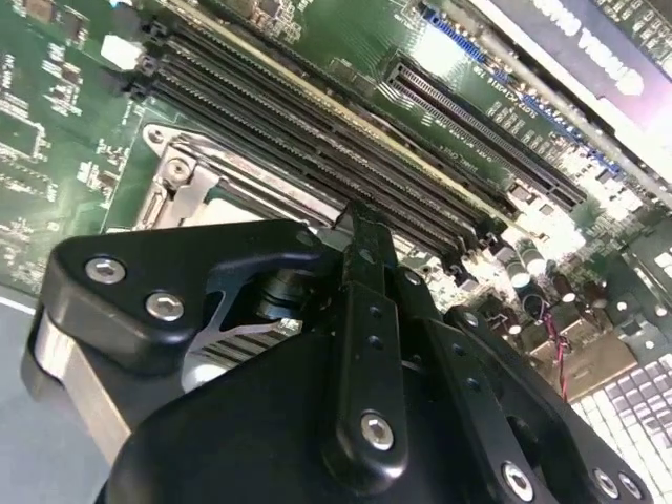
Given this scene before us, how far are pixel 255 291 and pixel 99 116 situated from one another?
0.328ft

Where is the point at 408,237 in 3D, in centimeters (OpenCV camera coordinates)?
(3.1, -0.5, 17.6)

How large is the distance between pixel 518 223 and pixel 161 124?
0.14 metres

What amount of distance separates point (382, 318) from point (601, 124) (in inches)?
2.27

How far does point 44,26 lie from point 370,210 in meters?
0.12

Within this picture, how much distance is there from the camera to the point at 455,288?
0.651 ft

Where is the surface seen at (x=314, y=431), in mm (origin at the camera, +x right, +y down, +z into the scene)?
(-3, 29, 65)

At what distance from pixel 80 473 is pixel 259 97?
170 millimetres

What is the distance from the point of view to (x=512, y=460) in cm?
6.7

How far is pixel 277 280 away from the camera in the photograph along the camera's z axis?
105mm

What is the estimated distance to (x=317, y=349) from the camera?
0.08 metres

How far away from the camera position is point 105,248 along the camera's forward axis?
2.94 inches

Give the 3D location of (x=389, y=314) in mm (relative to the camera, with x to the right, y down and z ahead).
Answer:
(12, 14, 93)

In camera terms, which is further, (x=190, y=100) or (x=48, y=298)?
(x=190, y=100)

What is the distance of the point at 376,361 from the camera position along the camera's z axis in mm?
77

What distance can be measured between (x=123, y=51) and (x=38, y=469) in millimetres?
164

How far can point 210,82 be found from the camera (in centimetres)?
13.9

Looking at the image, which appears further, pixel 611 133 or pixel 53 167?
pixel 53 167

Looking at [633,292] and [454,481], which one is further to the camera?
[633,292]

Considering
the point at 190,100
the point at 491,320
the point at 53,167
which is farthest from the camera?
the point at 491,320

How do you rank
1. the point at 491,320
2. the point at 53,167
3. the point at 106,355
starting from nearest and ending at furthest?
the point at 106,355 → the point at 53,167 → the point at 491,320

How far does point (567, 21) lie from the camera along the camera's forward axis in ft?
0.22

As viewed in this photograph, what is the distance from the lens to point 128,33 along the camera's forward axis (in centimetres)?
11.8
